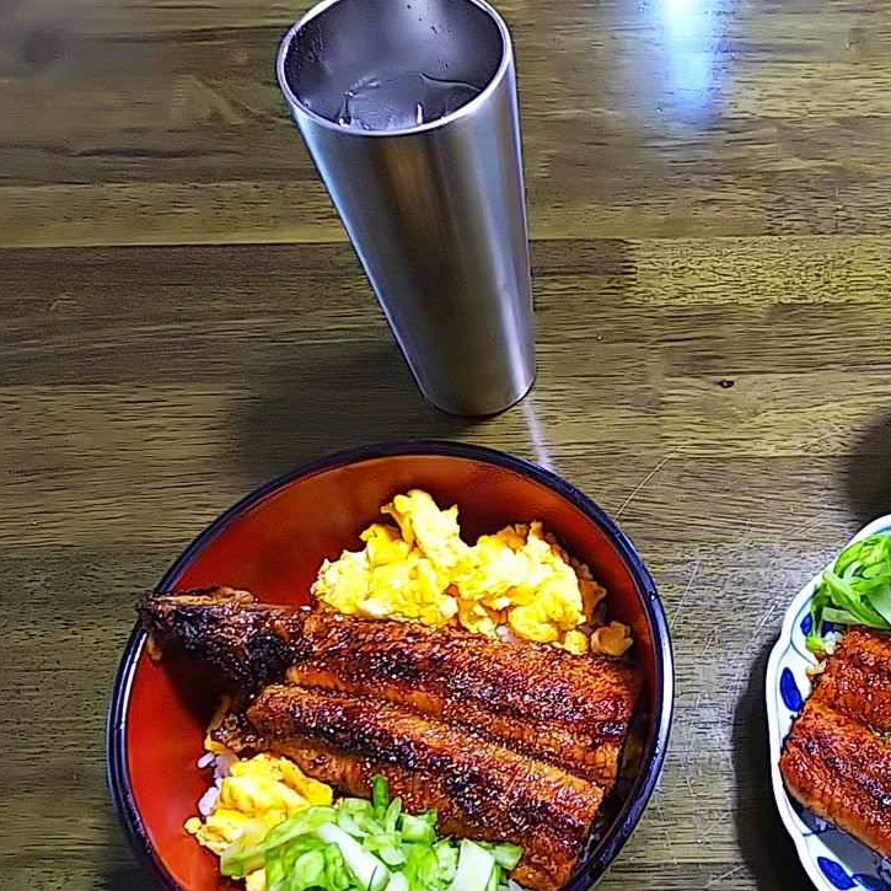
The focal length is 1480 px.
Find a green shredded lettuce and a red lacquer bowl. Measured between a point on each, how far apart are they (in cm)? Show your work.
Green shredded lettuce: pixel (376, 883), depth ≈ 47.8 cm
Red lacquer bowl: pixel (283, 574), depth ≈ 56.1 cm
Offset in the image plane ≈ 10.9 cm
Depth offset = 56.1 - 47.8 = 8.3 cm
Distance = √(offset in the image plane² + depth offset²) = √(10.9² + 8.3²) = 13.7 cm
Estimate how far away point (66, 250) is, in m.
0.673
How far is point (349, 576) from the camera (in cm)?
55.2
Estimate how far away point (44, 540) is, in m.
0.600
